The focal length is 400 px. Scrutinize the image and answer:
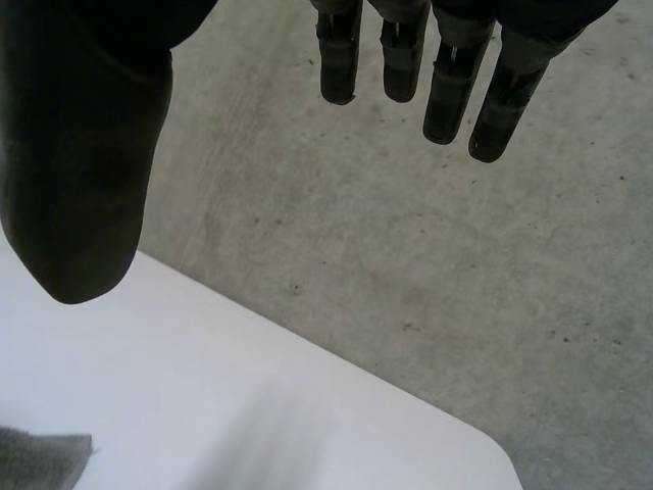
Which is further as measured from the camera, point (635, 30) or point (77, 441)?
point (635, 30)

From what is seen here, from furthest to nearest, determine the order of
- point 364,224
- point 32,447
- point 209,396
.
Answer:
point 364,224, point 209,396, point 32,447

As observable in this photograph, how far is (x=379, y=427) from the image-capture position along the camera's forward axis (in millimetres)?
566

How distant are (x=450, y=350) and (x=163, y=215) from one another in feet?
1.81

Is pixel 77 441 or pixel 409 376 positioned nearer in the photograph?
pixel 77 441

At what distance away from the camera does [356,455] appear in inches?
19.24

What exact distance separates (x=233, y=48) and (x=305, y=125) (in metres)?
0.17

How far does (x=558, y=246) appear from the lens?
617 mm

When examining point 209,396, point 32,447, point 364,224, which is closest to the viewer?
point 32,447

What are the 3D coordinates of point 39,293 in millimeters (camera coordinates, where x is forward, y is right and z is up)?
(496, -353, -65)

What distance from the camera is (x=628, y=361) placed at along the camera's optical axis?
0.63m

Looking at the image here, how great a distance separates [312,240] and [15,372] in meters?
0.43

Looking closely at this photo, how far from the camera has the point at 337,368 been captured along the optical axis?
66.4 cm

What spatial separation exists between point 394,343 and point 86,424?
47.2 centimetres

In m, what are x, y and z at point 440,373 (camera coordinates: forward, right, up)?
(0.685, 0.200, -0.225)

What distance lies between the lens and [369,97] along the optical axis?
0.63 metres

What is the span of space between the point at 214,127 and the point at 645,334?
2.509ft

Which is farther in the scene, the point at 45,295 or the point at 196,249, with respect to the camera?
the point at 196,249

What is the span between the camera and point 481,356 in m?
0.67

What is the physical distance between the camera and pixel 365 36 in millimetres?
613

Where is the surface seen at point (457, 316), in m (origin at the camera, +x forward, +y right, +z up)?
(0.663, 0.222, -0.124)

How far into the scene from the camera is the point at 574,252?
61.5 centimetres

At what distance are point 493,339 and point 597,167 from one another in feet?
1.00
